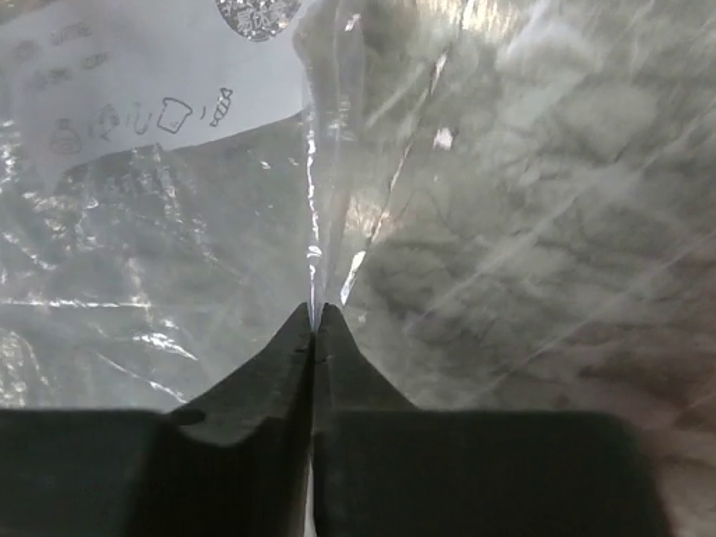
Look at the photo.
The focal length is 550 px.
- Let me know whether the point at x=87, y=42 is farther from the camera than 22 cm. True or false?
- False
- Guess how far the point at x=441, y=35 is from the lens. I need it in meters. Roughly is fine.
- Its depth is about 0.15 m.
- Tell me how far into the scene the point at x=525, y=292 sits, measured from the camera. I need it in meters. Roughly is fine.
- Maybe 0.16 m.
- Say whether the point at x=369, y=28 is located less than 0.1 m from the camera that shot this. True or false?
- False
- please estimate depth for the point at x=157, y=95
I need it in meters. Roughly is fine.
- Approximately 0.17 m.
